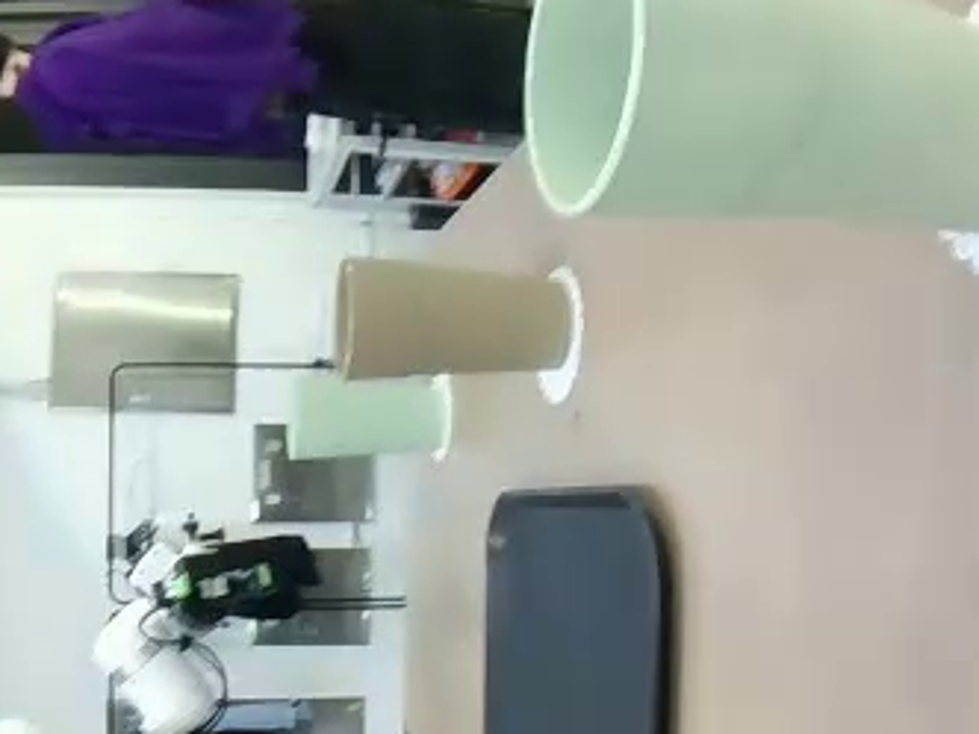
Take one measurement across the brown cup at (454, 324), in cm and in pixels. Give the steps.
True span ~ 7.1 cm
Opposite edges: (454, 269), (454, 372)
Apparent span = 372 - 269 = 103 px
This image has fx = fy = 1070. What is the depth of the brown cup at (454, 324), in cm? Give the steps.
Distance = focal length * true span / apparent span = 1070 * 7.1 / 103 = 73.8 cm
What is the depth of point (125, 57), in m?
2.30
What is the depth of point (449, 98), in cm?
247.7
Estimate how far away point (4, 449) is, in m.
4.42
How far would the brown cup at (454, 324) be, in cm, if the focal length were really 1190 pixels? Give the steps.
Distance = focal length * true span / apparent span = 1190 * 7.1 / 103 = 82.0 cm
